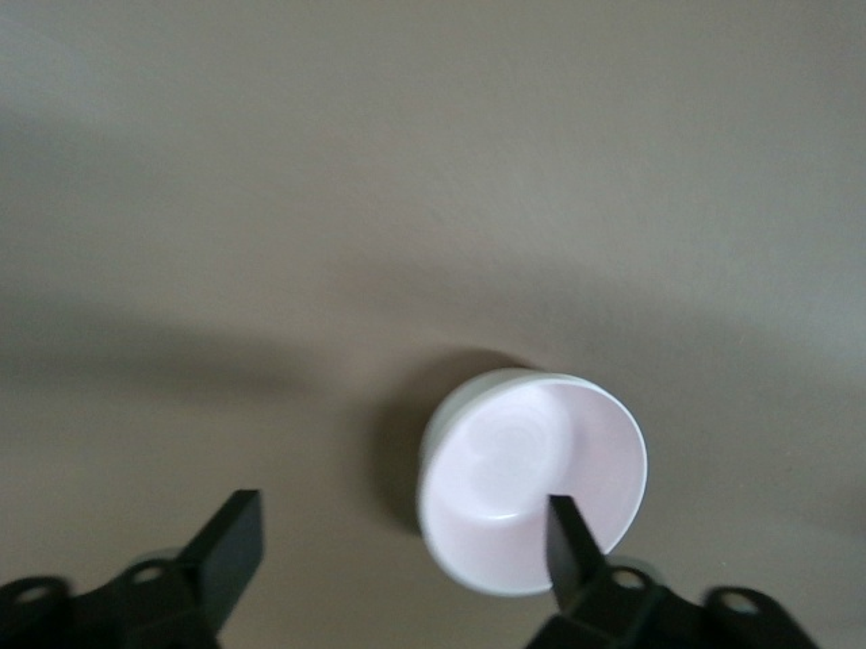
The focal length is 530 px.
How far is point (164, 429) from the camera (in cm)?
26.3
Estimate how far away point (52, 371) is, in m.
0.245
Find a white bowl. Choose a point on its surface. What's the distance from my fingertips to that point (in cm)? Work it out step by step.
Where the fingertips would meet: at (404, 528), depth ≈ 16.4 cm
White bowl: at (518, 436), depth ≈ 28.0 cm
Forward = object depth - fingertip depth = 28.0 - 16.4 = 11.6 cm
Right of the fingertips ≈ 5.4 cm
Down from the fingertips ≈ -0.6 cm
Straight-line distance = sqrt(forward^2 + right^2 + down^2) = sqrt(11.6^2 + 5.4^2 + (-0.6)^2) = 12.8 cm
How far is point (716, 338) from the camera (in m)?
0.318
